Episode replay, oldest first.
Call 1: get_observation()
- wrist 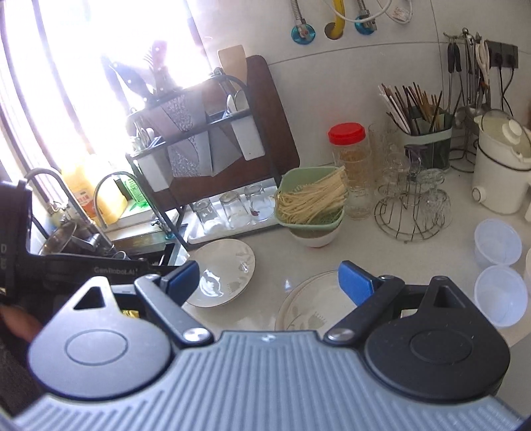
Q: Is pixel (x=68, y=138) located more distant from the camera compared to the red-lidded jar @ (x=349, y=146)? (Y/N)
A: Y
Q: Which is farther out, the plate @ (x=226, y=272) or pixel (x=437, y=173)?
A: The plate @ (x=226, y=272)
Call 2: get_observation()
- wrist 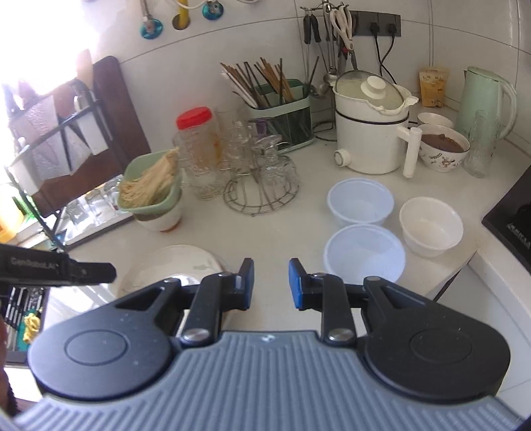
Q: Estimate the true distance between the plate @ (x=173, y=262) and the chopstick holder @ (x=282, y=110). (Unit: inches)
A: 16.5 inches
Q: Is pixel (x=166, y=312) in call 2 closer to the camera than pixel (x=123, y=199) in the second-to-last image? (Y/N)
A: Y
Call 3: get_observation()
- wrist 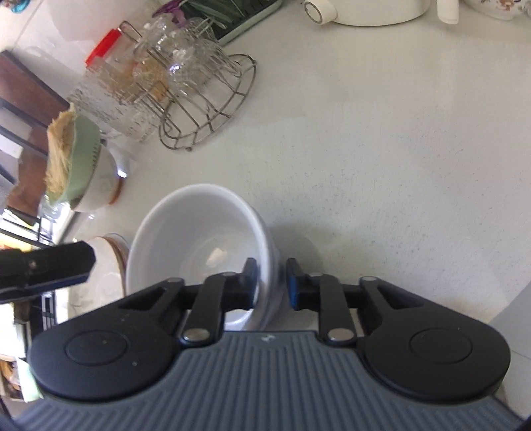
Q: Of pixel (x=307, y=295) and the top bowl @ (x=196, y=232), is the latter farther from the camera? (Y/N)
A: Y
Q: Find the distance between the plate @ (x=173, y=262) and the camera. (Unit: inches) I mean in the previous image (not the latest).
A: 15.3 inches
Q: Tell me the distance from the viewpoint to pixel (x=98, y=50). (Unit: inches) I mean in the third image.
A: 10.6 inches
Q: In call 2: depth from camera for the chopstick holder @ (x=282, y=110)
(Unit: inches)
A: 22.1 inches
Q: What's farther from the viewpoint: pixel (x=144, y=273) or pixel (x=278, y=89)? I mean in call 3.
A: Pixel (x=278, y=89)
